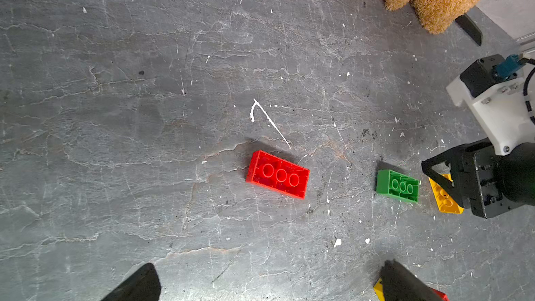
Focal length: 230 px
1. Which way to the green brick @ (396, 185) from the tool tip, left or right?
In the photo, the green brick @ (396, 185) is found to the right of the gripper.
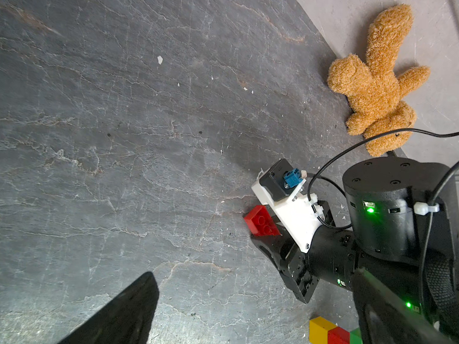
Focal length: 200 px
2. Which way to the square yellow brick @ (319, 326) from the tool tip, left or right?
In the photo, the square yellow brick @ (319, 326) is found to the right of the gripper.
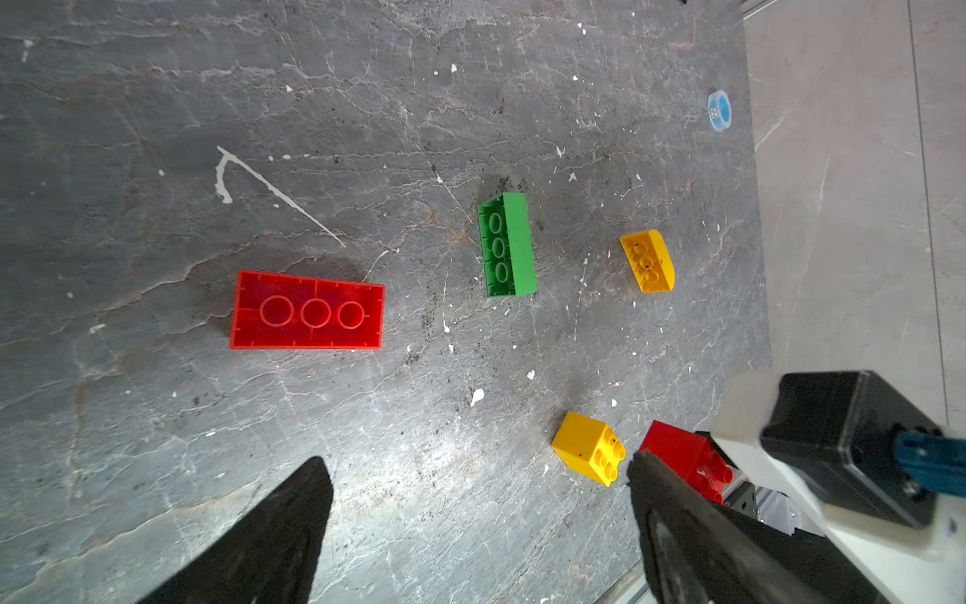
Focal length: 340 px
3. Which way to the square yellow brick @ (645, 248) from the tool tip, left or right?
In the photo, the square yellow brick @ (645, 248) is found to the right of the gripper.
